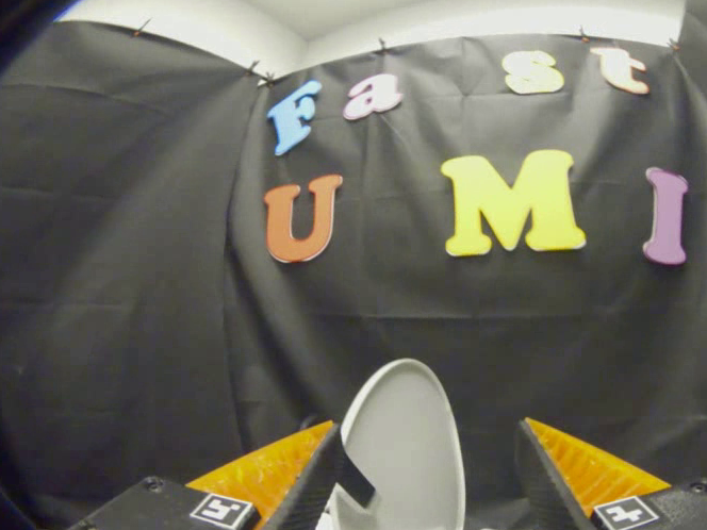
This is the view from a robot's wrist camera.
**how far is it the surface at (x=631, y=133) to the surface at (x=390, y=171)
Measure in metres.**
The surface at (x=631, y=133) and the surface at (x=390, y=171) sit about 0.801 m from each other.

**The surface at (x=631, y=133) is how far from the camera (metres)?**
The camera sees the surface at (x=631, y=133) at a depth of 0.712 m.

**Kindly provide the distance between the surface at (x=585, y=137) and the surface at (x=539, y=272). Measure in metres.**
The 3D distance between the surface at (x=585, y=137) and the surface at (x=539, y=272) comes to 0.507 m.

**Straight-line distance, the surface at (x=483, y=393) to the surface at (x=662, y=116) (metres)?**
The real-world distance between the surface at (x=483, y=393) and the surface at (x=662, y=116) is approximately 1.202 m.

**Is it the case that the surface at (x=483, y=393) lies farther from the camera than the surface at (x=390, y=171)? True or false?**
False.

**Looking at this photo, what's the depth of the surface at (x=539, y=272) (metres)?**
The camera is separated from the surface at (x=539, y=272) by 0.835 m.

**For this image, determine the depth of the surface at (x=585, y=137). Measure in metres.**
In this image, the depth of the surface at (x=585, y=137) is roughly 0.783 m.

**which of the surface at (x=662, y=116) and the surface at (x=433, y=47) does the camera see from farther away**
Depth comparison of the surface at (x=662, y=116) and the surface at (x=433, y=47): the farther is the surface at (x=433, y=47).

